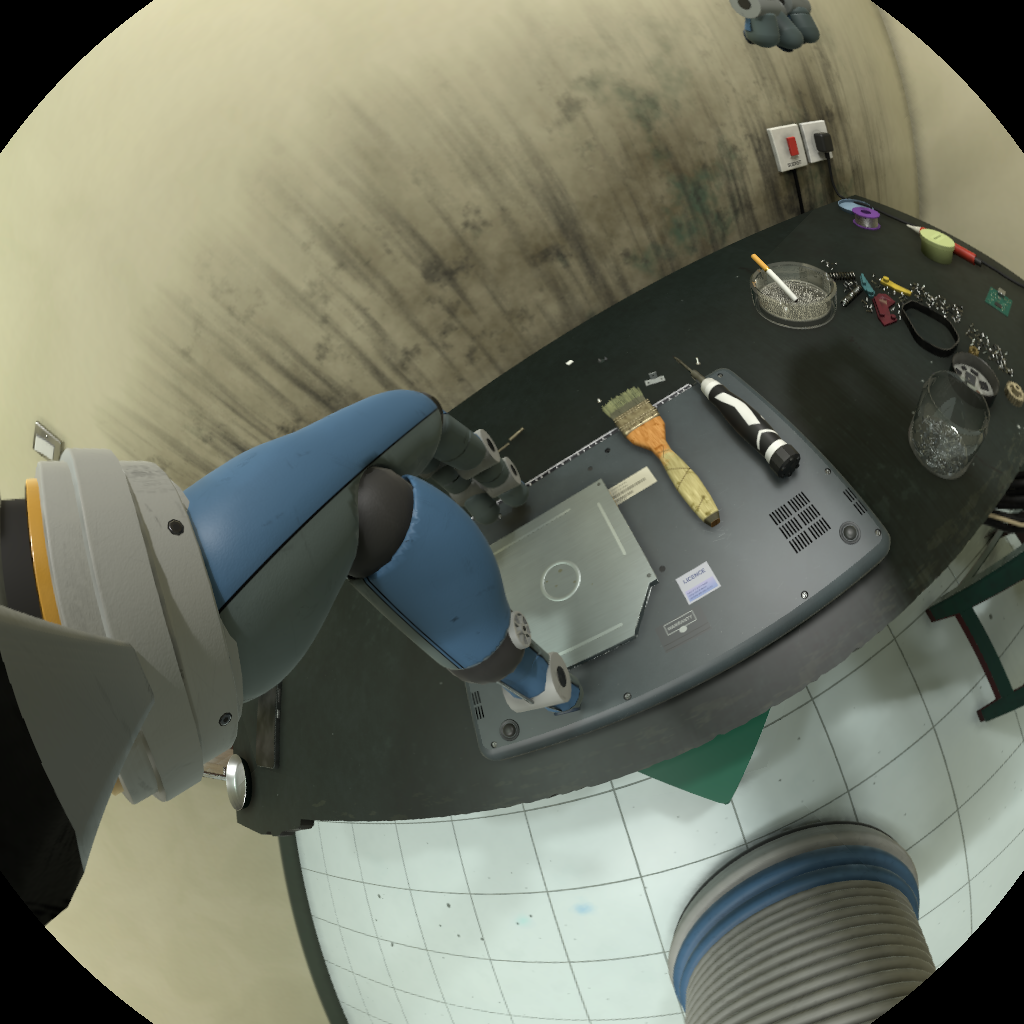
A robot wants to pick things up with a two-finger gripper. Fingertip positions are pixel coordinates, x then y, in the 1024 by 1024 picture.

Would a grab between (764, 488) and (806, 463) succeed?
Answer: No

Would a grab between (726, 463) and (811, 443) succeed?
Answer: Yes

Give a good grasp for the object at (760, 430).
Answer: [[726, 452], [776, 418]]

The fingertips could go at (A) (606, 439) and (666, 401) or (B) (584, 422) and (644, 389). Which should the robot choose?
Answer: A

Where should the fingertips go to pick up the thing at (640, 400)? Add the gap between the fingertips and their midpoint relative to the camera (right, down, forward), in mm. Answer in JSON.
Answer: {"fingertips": [[639, 465], [684, 440]], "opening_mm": 44, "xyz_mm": [123, -49, 290]}

